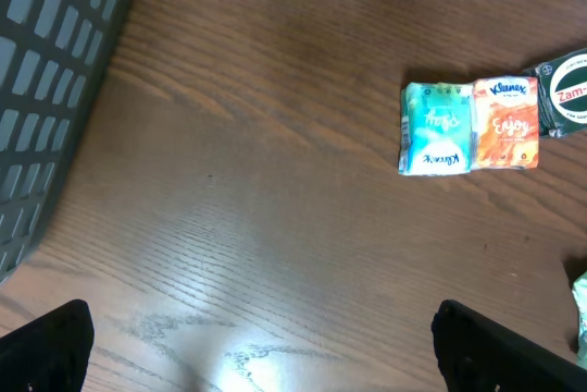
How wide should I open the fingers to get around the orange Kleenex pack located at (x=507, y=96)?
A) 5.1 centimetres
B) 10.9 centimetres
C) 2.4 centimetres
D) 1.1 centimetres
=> A) 5.1 centimetres
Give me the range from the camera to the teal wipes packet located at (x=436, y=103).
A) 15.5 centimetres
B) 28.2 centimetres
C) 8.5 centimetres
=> B) 28.2 centimetres
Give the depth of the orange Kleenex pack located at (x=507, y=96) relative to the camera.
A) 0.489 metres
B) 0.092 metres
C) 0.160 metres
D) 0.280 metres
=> D) 0.280 metres
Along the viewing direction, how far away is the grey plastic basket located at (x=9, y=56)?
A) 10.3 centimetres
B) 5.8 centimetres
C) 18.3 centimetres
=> C) 18.3 centimetres
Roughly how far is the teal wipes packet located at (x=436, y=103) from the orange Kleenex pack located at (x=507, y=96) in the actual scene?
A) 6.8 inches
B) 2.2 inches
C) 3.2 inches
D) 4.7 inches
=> B) 2.2 inches
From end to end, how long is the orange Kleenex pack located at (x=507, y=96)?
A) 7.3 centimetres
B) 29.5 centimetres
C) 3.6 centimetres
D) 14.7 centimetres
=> A) 7.3 centimetres
